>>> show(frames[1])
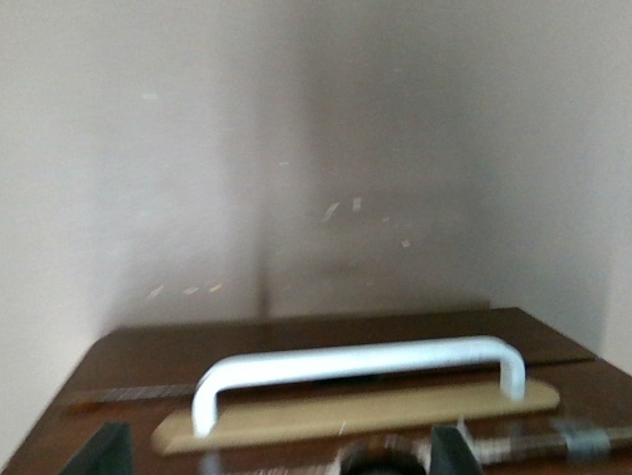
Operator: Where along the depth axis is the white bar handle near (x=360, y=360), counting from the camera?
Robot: 23.5 cm
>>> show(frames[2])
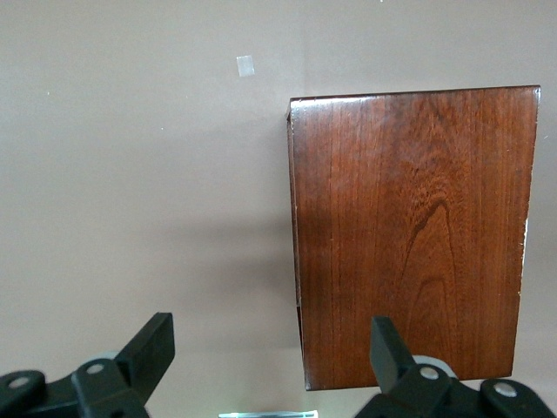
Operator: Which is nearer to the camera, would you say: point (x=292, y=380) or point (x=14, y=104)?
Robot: point (x=14, y=104)
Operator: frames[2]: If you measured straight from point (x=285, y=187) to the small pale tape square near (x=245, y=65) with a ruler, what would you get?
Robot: 20.3 cm
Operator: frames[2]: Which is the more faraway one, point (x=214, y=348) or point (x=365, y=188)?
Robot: point (x=214, y=348)
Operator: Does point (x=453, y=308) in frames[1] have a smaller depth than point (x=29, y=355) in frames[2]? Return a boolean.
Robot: true
